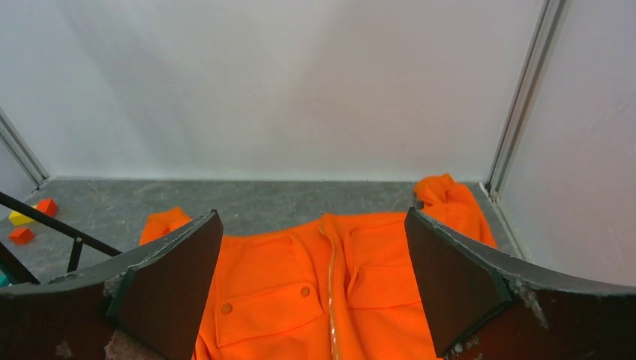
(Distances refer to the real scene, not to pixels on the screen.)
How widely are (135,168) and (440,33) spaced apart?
0.790 m

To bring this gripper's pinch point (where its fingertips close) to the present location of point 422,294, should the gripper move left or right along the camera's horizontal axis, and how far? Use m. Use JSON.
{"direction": "right", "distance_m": 0.044}

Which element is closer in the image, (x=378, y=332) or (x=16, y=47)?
(x=378, y=332)

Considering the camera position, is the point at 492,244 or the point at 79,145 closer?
the point at 492,244

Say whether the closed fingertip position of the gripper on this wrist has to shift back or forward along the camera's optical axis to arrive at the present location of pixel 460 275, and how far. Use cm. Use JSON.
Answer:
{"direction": "back", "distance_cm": 5.4}

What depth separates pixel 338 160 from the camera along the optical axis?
2.531 feet

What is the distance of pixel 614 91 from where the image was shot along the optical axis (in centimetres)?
41.7

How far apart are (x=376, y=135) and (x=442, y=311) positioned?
25.17 inches

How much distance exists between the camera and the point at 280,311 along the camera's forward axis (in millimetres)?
499

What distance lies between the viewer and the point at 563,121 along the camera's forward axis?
1.693 ft

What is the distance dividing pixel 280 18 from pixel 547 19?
462mm

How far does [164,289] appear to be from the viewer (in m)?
0.094

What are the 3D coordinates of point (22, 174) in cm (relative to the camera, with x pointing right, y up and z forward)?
(-78.4, 1.8, 85.6)

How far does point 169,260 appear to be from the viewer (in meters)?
0.097

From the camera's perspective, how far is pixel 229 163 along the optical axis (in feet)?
2.664

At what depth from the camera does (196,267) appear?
0.117 metres

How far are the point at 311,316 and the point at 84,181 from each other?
0.728 meters

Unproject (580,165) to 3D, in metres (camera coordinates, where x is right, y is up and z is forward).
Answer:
(0.390, 0.023, 0.475)

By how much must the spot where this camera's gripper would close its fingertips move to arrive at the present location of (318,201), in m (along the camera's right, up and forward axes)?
(0.006, -0.028, 0.568)

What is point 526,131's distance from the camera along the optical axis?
2.062 ft

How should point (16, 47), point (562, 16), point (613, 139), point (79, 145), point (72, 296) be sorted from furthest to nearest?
point (79, 145), point (16, 47), point (562, 16), point (613, 139), point (72, 296)

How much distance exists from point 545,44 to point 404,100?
0.252 meters

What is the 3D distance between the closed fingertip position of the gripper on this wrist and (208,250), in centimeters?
4.8

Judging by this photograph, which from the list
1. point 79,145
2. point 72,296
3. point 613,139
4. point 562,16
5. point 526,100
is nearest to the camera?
point 72,296

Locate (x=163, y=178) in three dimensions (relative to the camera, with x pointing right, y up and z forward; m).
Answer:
(-0.401, 0.006, 0.849)

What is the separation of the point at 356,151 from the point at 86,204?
25.65 inches
